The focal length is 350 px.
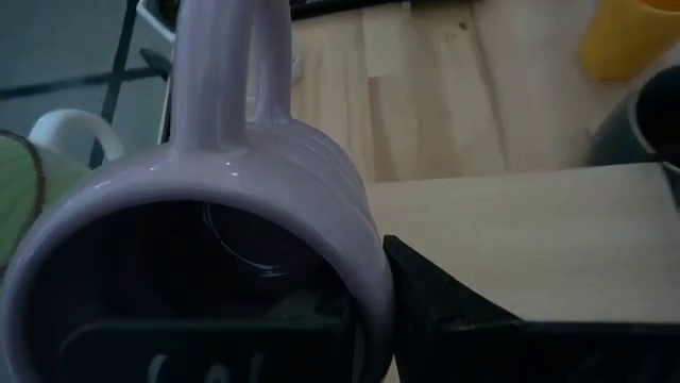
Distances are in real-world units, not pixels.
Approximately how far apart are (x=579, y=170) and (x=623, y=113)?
10.6 cm

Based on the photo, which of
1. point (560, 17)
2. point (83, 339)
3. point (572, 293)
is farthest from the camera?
point (560, 17)

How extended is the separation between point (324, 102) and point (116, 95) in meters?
1.588

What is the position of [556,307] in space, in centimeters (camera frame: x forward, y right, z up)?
(18.4, 11.5, -6.1)

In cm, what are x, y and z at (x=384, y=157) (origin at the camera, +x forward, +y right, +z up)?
(38.9, 4.7, 4.2)

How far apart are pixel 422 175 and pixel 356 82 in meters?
0.147

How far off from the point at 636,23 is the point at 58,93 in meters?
2.149

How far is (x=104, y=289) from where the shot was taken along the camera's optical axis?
10.1cm

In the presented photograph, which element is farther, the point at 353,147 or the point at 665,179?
the point at 353,147

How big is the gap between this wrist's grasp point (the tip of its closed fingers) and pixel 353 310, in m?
0.038

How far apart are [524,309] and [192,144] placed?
18.8 cm

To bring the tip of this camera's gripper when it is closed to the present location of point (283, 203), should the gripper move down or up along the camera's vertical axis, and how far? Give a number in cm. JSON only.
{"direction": "up", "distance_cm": 1.7}

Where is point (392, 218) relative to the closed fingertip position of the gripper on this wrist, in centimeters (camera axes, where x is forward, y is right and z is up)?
(10.6, 2.1, 0.4)

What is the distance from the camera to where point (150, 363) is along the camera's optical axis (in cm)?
3.5

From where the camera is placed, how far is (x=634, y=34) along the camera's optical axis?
1.038 feet

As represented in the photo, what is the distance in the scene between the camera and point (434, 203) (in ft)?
0.701

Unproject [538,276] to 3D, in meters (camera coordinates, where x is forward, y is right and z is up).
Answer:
(0.191, 0.109, -0.045)

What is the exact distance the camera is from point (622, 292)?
181mm

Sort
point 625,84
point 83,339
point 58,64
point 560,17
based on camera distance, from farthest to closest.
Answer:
point 58,64 → point 560,17 → point 625,84 → point 83,339

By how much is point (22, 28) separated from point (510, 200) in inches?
103.17

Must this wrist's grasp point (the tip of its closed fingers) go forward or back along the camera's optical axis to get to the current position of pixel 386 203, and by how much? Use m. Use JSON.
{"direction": "forward", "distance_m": 0.110}

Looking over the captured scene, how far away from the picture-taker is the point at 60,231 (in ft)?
0.229

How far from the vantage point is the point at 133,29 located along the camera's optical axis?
5.607ft

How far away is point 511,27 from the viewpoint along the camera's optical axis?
41.4cm

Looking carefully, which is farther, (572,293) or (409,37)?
(409,37)

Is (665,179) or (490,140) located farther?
(490,140)

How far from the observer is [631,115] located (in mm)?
251
